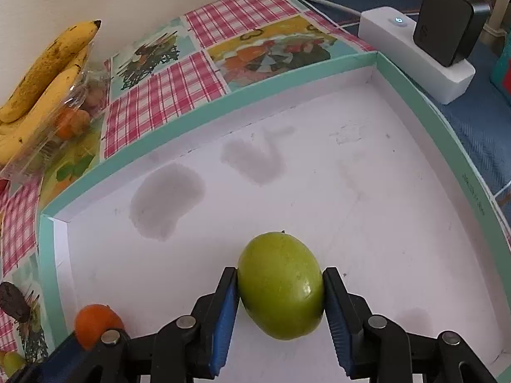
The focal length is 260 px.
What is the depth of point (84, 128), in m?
0.207
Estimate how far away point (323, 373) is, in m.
0.117
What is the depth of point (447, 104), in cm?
16.6
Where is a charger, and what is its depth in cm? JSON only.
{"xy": [451, 22], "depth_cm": 11.0}
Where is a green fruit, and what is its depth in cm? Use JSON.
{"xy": [280, 280], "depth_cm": 9.8}
